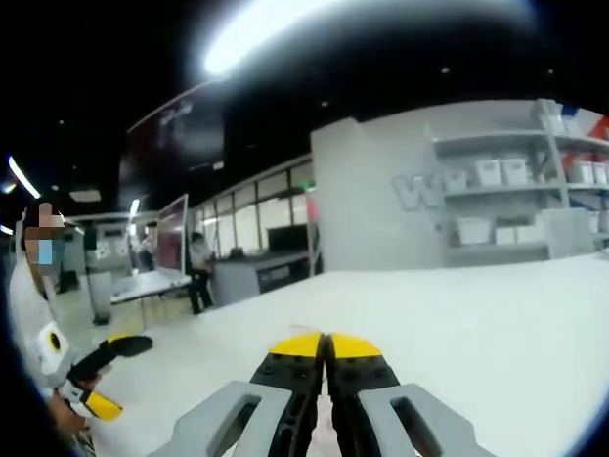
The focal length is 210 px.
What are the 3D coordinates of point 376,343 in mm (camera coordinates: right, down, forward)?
(139, 226, 342)

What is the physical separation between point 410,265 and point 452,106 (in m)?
2.36

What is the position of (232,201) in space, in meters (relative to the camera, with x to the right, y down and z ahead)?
(-1.844, -0.703, 5.014)

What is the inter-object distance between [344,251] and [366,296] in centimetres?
217.5

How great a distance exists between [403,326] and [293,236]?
2.69 metres

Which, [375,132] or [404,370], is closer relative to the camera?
[404,370]

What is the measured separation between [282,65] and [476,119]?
2588mm

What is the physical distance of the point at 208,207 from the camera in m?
5.54

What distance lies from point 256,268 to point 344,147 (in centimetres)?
206.5

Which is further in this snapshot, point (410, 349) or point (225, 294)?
point (225, 294)

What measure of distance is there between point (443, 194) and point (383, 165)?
105.1cm

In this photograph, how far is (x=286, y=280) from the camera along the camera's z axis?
251.2 centimetres

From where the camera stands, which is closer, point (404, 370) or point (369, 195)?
point (404, 370)

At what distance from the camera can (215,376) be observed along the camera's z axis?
0.866ft

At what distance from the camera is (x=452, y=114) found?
6.516 feet

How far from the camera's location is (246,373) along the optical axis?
28.1 cm

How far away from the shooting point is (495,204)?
5.693 feet

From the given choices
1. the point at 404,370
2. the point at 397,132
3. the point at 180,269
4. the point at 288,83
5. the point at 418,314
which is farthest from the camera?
the point at 397,132

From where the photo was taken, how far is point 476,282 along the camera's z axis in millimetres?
538

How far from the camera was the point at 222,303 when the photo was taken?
2.60 metres

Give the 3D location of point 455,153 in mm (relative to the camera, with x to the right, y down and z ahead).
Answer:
(1801, -949, 1902)

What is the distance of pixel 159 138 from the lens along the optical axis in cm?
55.2

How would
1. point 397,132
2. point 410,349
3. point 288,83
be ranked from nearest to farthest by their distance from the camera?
point 410,349 → point 288,83 → point 397,132
